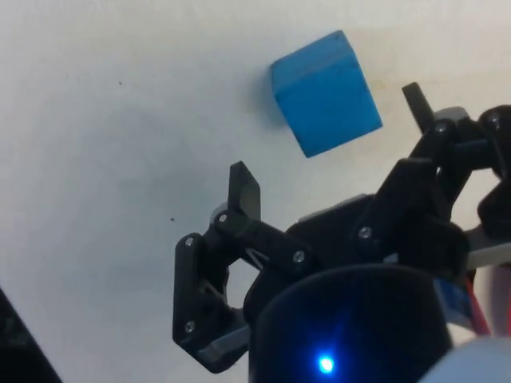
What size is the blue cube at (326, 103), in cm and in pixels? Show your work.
Real size ≈ 6.5 cm
Opposite edges: (303, 48), (343, 142)
Size in pixels = √((343 − 303)² + (142 − 48)²) = 102 px
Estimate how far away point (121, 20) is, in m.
0.300
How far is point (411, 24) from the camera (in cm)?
30.2
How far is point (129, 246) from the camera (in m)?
0.400
